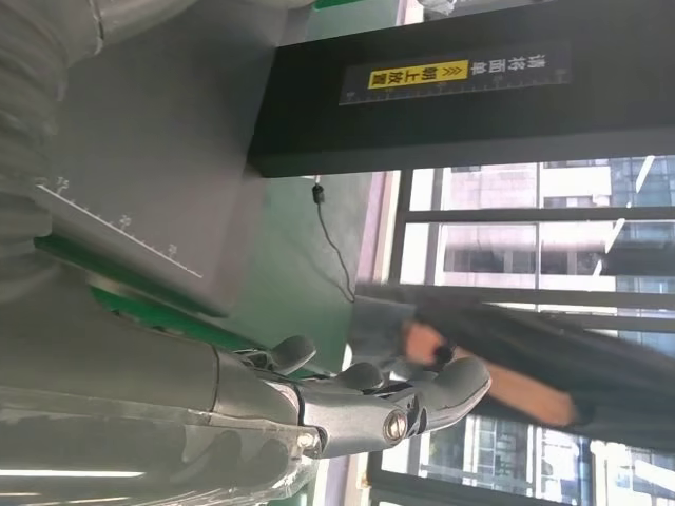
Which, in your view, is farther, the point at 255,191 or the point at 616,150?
the point at 255,191

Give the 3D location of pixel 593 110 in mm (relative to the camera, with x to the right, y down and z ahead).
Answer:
(162, -91, 279)

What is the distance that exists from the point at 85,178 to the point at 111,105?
4.7 cm

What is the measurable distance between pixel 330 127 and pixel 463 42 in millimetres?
118

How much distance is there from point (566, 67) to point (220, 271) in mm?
292

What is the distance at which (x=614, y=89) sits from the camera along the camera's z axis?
0.278m

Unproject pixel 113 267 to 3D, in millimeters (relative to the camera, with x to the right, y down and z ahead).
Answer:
(-142, 9, 295)

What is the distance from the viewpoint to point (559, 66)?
0.299 metres

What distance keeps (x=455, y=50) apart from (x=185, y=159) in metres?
0.215

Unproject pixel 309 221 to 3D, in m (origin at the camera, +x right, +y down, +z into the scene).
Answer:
(-0.030, -0.034, 0.509)

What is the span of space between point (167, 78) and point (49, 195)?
0.370 feet

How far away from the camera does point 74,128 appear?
254 millimetres

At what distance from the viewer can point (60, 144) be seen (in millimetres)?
249

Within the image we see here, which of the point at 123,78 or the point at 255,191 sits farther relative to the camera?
the point at 255,191

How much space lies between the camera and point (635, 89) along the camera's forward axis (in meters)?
0.273

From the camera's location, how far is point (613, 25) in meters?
0.294

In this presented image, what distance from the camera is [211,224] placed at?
1.163 ft

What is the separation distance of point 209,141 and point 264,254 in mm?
125

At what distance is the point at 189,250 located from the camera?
0.335 m

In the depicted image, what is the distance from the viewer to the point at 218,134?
0.355 meters
